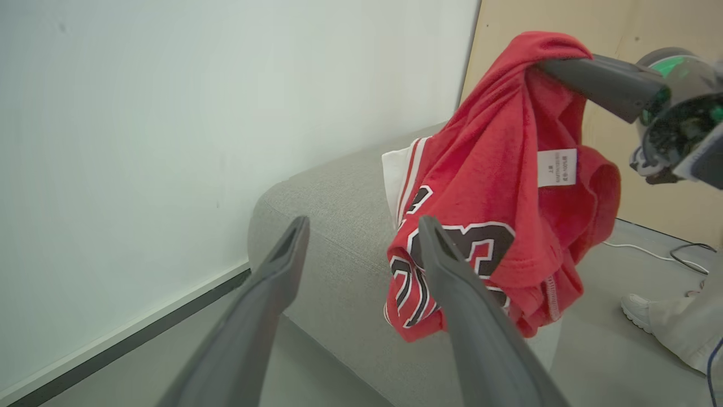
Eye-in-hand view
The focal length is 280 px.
For the spot at pixel [512, 267] and the spot at pixel [205, 68], which is farther from the camera? Use a full sentence.
As for the spot at pixel [512, 267] and the spot at pixel [205, 68], the farther away is the spot at pixel [205, 68].
For the spot at pixel [243, 132] and the spot at pixel [518, 56], which is farther from the camera? Use a full sentence.
As for the spot at pixel [243, 132] and the spot at pixel [518, 56], the farther away is the spot at pixel [243, 132].
For the spot at pixel [78, 98] and the spot at pixel [507, 86], which is farther from the camera? Use a full sentence.
As for the spot at pixel [78, 98] and the spot at pixel [507, 86], the farther away is the spot at pixel [78, 98].
If I'm looking through this camera, how far away is the spot at pixel [278, 25]? Use a full sentence.
The camera depth at the spot at pixel [278, 25] is 57.9 cm.
From the spot at pixel [278, 25], how far is the spot at pixel [78, 98]? Use a full sentence.
The spot at pixel [278, 25] and the spot at pixel [78, 98] are 39.4 cm apart.
